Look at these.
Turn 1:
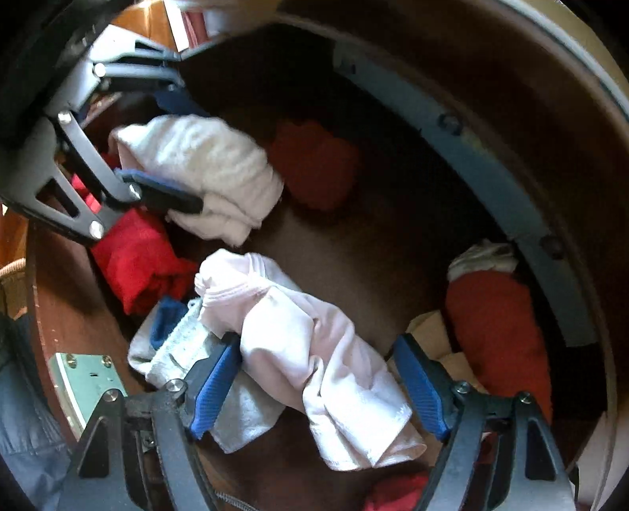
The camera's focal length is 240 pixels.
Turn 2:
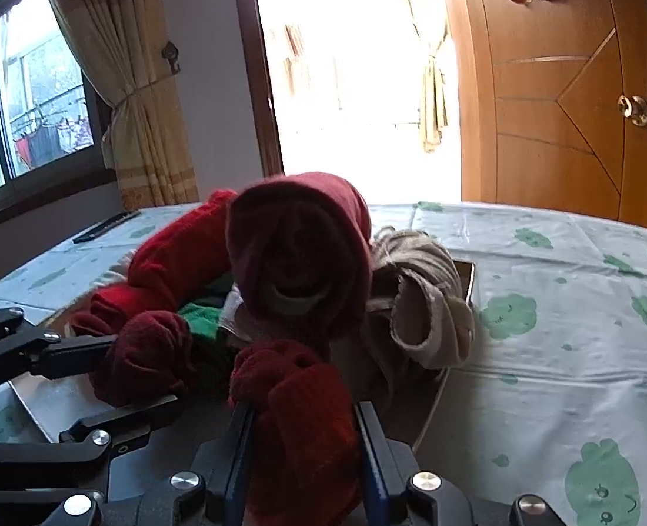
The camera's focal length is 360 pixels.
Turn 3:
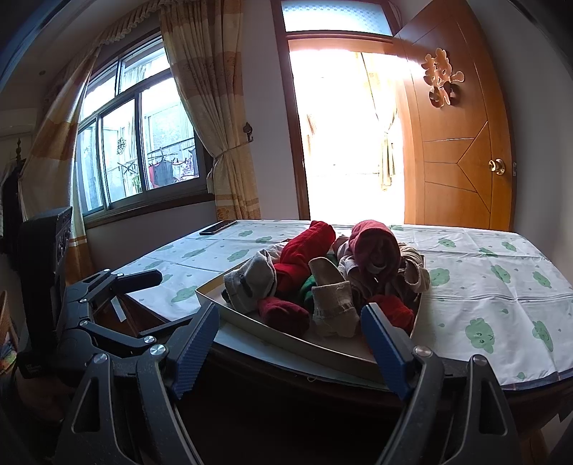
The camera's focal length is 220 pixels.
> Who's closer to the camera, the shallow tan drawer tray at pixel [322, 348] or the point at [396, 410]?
The point at [396, 410]
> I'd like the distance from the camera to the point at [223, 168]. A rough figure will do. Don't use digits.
One hundred fourteen centimetres
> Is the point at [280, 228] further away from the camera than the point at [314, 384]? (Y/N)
Y
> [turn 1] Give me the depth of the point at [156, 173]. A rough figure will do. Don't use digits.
Twelve centimetres
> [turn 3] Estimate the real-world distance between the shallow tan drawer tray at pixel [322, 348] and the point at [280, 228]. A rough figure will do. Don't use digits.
Fifty-two centimetres
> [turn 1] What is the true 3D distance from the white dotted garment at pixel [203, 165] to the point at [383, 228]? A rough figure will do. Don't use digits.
Thirteen centimetres
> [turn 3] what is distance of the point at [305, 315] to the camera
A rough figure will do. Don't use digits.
Twenty-four centimetres
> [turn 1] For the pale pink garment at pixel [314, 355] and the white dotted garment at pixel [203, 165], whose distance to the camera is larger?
The white dotted garment
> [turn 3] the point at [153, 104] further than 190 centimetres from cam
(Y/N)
N
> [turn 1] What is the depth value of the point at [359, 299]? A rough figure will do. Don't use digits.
Sixteen centimetres
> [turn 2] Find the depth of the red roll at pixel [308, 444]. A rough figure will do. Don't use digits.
Nine centimetres
